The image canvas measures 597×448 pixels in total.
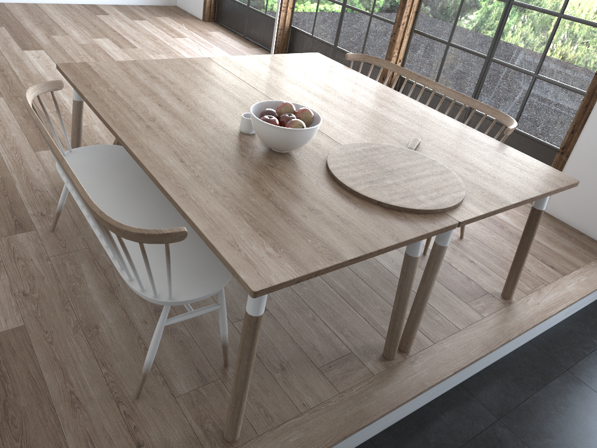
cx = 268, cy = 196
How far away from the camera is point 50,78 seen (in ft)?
15.3

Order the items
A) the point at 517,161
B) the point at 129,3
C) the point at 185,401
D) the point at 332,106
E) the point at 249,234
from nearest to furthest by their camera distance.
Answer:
the point at 249,234, the point at 185,401, the point at 517,161, the point at 332,106, the point at 129,3

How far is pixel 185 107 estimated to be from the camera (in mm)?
2552

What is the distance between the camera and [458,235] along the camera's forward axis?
333 centimetres

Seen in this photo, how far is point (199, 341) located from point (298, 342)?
44 cm

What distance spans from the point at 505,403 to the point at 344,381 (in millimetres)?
818

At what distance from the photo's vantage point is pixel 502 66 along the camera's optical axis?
13.2 ft

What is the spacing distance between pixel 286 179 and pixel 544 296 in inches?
71.5

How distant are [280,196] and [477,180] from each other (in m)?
0.96

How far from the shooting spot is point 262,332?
235 cm

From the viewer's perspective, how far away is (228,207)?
5.94 ft

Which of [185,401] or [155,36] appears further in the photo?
[155,36]

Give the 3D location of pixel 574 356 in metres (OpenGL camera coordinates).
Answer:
(1.61, -0.84, -2.72)

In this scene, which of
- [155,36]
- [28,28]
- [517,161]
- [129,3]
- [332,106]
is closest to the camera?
[517,161]

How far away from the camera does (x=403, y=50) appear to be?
4.72 m

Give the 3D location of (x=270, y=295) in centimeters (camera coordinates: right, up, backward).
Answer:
(1, -49, -257)

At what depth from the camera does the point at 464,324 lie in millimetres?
2595

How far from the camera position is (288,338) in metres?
2.35

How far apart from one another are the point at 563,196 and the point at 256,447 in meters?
2.94

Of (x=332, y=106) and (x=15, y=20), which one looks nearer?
(x=332, y=106)

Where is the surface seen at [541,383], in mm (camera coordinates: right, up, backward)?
(1337, -914, -2516)

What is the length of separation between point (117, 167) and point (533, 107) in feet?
10.1

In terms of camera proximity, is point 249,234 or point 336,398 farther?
point 336,398
